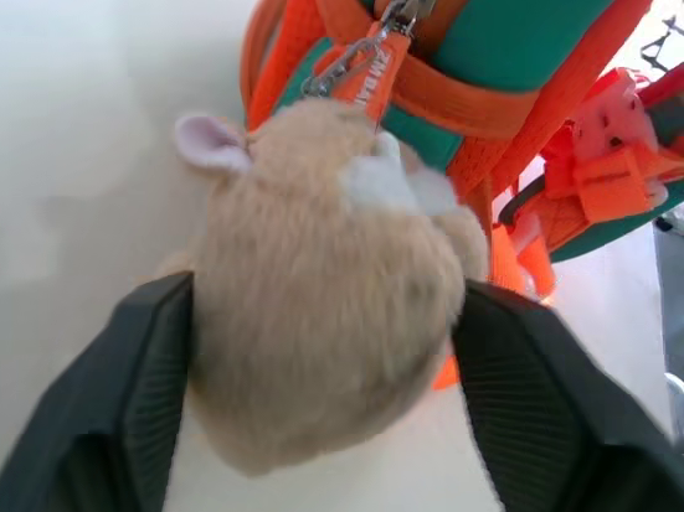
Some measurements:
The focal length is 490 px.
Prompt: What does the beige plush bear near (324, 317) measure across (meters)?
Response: Approximately 0.063 m

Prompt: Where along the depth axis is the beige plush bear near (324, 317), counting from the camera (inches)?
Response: Approximately 3.2 in

